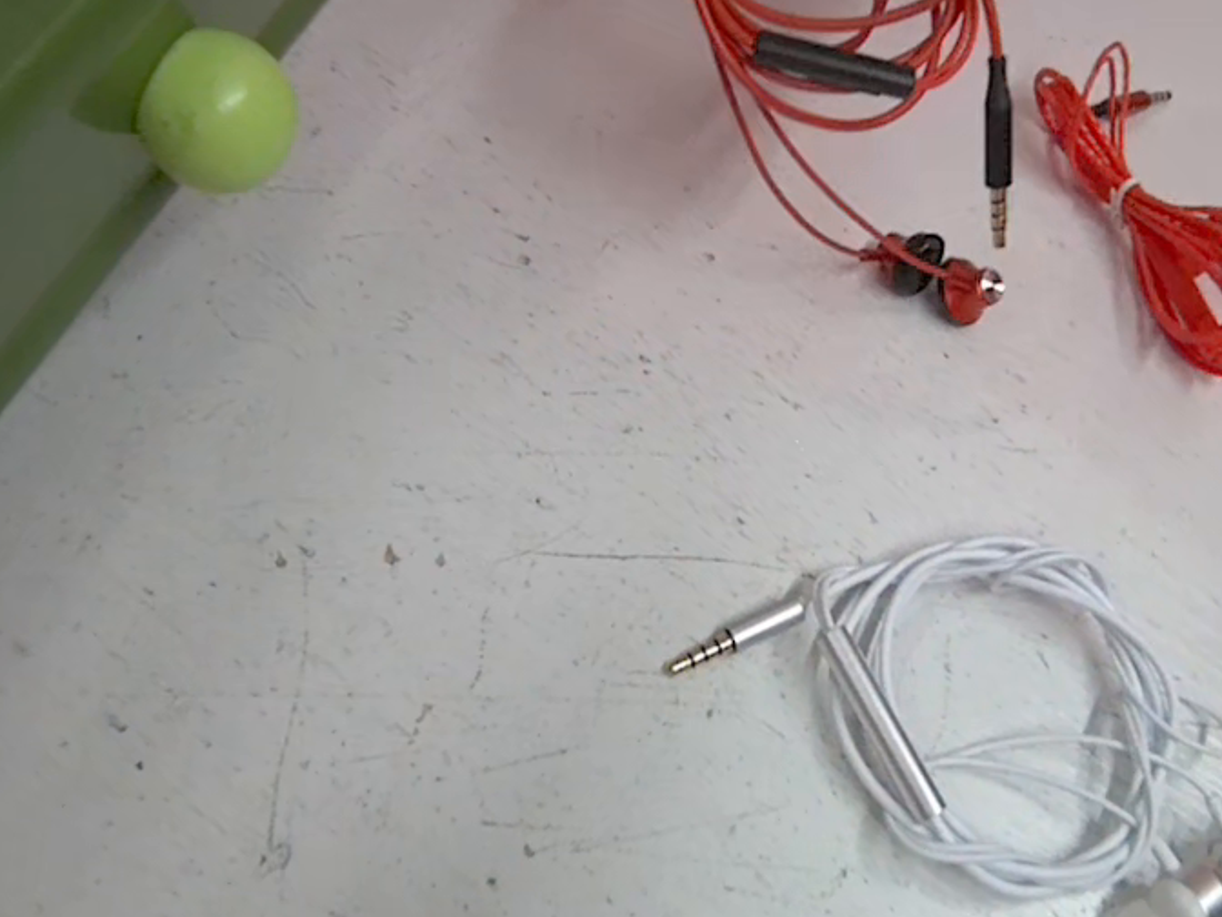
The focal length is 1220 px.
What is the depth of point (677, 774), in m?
0.23
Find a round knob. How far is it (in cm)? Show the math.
Location: (215, 111)
Edge pixels: (184, 184), (255, 41)
Apparent span = √((255 − 184)² + (184 − 41)²) = 160 px
Physical span ≈ 2.3 cm
Depth = focal length × physical span / apparent span = 1220 × 2.3 / 160 = 17.5 cm
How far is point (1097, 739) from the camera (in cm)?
25.1
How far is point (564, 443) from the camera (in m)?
0.26
